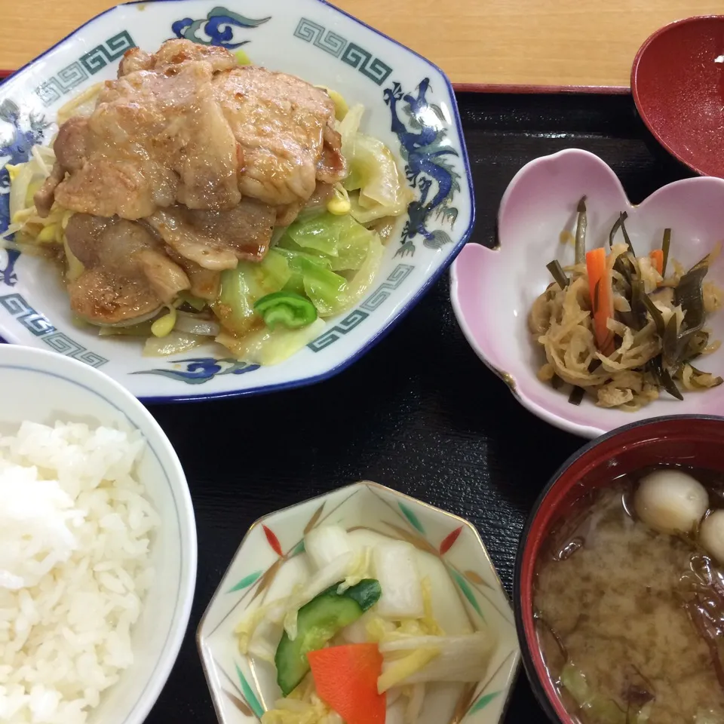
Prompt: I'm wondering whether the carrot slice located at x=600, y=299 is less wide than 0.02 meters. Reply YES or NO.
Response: YES

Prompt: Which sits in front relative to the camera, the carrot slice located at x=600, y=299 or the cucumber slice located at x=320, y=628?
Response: cucumber slice

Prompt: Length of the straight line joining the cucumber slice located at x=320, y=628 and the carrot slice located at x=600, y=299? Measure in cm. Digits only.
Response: 17

